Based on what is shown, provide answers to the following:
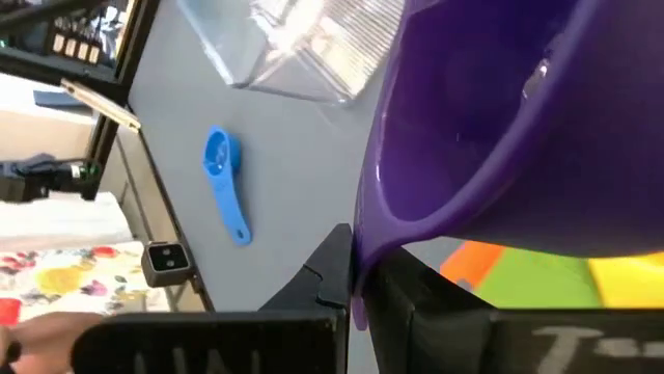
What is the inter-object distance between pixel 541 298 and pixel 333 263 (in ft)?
0.39

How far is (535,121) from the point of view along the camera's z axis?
0.05 meters

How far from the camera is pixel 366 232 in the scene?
0.09 m

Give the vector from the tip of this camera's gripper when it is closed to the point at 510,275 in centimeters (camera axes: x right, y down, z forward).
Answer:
(7.2, 2.1, 4.5)

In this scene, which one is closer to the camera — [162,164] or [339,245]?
[339,245]

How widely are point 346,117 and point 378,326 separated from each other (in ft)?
0.76

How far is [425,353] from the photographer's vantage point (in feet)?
0.18

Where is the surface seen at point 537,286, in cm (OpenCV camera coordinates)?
(9.0, 4.2, 14.7)

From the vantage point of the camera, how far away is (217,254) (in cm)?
42.5

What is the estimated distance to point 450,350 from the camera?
0.154 ft

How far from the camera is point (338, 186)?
29.7 cm

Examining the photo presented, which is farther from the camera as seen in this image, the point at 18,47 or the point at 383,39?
the point at 18,47

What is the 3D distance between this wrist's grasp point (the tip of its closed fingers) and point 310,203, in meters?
0.21

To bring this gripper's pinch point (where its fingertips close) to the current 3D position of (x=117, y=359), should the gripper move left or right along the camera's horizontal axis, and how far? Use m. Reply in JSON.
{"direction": "left", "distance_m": 0.033}

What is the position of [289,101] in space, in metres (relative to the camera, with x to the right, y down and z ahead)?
(-0.041, -0.089, 0.347)

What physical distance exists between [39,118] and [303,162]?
13.982ft

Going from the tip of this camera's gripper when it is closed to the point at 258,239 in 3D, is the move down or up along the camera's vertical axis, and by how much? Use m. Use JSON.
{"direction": "down", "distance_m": 0.036}

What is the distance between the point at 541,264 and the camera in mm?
146

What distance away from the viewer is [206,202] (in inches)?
17.76

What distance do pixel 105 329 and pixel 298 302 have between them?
0.03 m

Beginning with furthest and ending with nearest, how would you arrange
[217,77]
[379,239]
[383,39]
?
1. [217,77]
2. [383,39]
3. [379,239]

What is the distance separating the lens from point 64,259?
196.3 cm

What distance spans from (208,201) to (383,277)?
41.0 centimetres

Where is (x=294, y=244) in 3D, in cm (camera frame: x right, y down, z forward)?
(-3.5, 5.4, 33.0)

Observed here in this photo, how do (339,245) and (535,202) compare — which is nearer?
(535,202)

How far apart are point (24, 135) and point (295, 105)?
4301 millimetres

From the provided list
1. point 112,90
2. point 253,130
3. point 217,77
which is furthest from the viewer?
point 112,90
